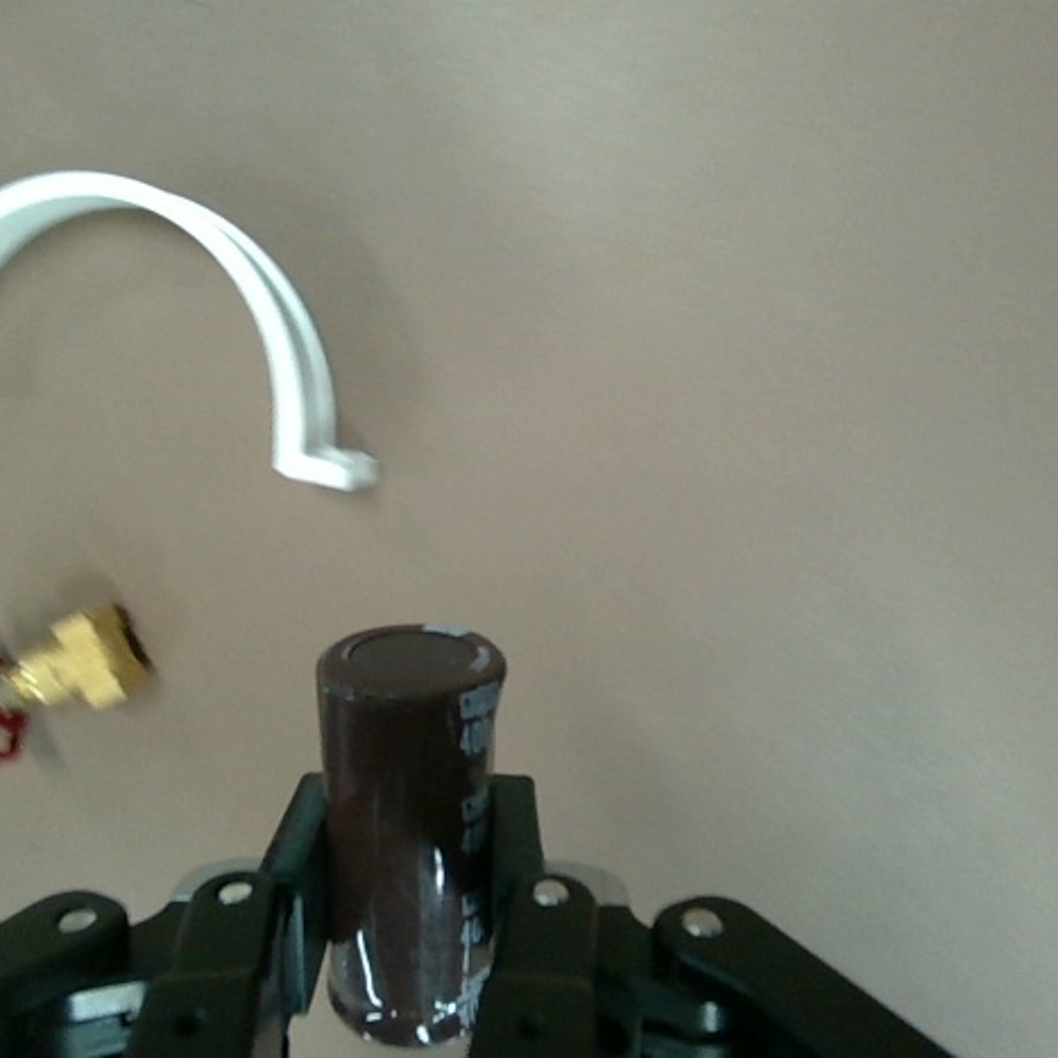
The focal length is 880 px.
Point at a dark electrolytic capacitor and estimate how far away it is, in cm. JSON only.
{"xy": [408, 694], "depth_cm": 12.6}
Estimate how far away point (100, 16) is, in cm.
30.5
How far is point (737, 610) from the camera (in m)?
0.302
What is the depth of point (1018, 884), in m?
0.302
